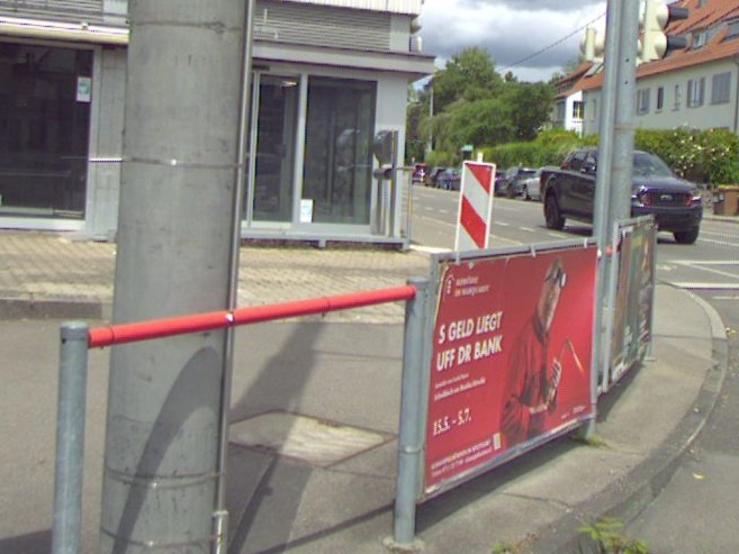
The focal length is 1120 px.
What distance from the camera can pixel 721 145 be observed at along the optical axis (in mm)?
47419

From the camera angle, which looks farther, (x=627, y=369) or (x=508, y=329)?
(x=627, y=369)

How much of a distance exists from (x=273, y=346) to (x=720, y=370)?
10.3ft

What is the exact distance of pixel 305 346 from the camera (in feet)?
25.4

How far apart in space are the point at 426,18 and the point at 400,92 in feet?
4.89

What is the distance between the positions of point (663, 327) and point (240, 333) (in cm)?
378

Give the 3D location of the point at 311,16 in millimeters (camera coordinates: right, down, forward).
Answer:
(-791, -3347, 14619)

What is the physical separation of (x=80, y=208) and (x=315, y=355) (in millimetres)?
7148

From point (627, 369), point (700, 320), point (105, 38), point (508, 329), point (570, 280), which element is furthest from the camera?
point (105, 38)

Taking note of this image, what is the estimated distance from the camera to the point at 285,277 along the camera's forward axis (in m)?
10.7

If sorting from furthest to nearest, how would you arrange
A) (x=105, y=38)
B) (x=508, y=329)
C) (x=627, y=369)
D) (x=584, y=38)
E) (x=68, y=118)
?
(x=68, y=118) > (x=105, y=38) > (x=584, y=38) > (x=627, y=369) > (x=508, y=329)

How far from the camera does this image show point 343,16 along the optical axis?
14.8 metres

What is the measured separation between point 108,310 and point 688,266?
408 inches

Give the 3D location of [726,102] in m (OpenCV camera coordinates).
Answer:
(18.94, -9.07, 60.79)

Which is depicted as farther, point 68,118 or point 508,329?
point 68,118

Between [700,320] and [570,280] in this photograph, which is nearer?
[570,280]

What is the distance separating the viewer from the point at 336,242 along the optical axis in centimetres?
1432

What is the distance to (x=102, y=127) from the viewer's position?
13.7 metres

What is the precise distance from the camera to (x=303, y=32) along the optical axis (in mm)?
14603

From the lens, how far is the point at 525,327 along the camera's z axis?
513 centimetres

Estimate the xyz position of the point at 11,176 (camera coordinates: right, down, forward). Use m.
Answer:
(-9.98, -2.66, 30.33)

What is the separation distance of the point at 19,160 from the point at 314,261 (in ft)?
67.4

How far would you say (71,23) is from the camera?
1290 centimetres
